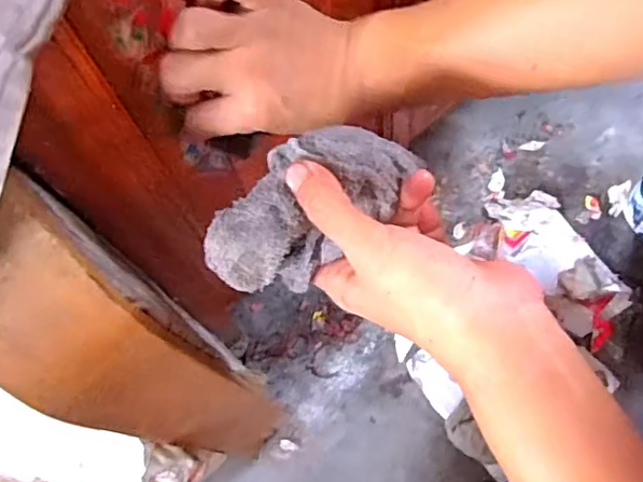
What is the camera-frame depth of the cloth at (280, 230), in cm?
32.3
